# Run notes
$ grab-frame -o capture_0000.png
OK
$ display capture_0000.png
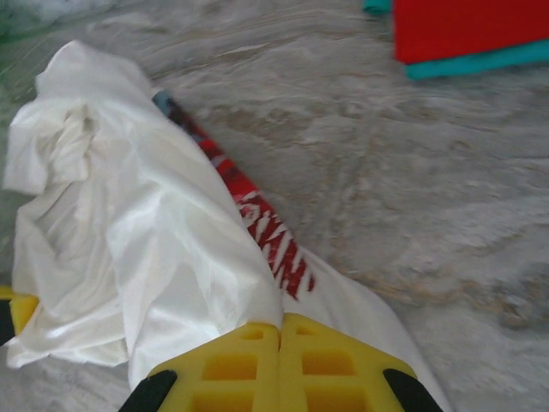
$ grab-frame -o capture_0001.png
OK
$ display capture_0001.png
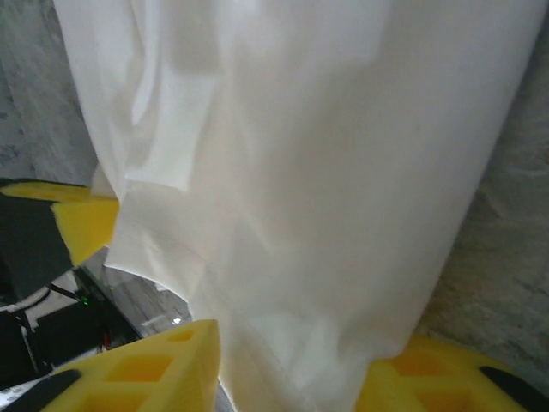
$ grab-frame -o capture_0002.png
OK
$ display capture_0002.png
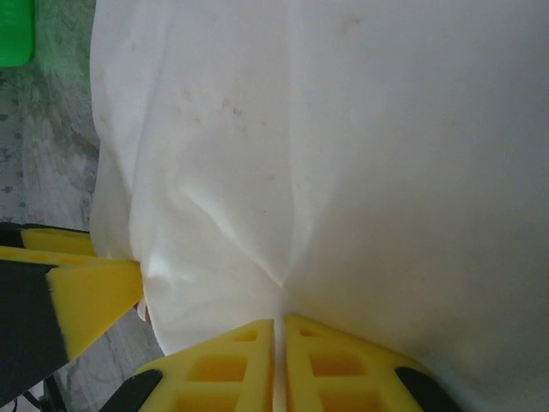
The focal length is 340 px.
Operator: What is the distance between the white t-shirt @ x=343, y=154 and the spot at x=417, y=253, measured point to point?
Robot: about 2.5 cm
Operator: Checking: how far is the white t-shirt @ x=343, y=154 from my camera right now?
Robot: about 7.3 cm
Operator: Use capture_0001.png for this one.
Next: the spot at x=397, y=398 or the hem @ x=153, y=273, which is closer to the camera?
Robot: the spot at x=397, y=398
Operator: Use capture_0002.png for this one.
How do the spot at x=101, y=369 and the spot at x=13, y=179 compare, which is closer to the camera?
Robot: the spot at x=101, y=369
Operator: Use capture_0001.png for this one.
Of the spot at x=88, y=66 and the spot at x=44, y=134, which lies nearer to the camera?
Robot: the spot at x=88, y=66
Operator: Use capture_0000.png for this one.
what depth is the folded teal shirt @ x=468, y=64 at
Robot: about 29.2 cm
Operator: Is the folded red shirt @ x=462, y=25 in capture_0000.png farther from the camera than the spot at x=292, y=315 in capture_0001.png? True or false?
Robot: true
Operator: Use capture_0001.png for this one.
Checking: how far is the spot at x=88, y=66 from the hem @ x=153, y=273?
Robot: about 10.3 cm
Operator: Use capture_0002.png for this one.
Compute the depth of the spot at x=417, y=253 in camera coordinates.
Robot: about 6.6 cm
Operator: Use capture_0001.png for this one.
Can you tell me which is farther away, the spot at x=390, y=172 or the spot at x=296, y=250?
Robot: the spot at x=296, y=250
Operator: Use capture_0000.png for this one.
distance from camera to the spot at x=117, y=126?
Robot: about 34.2 cm
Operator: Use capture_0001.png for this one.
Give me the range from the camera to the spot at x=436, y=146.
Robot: about 6.5 cm
